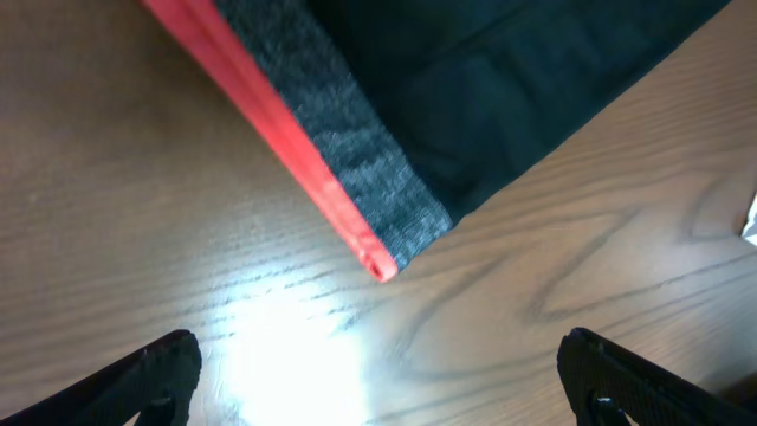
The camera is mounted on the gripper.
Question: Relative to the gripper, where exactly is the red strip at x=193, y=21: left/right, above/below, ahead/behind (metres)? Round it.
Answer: left: 0.08 metres, then up: 0.07 metres, then forward: 0.11 metres

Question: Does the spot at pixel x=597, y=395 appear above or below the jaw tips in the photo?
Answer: below

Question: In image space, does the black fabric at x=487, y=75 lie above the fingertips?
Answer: yes

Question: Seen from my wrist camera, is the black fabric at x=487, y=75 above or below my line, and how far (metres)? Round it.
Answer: up: 0.05 metres

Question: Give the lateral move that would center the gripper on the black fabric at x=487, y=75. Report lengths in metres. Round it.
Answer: right: 0.06 metres

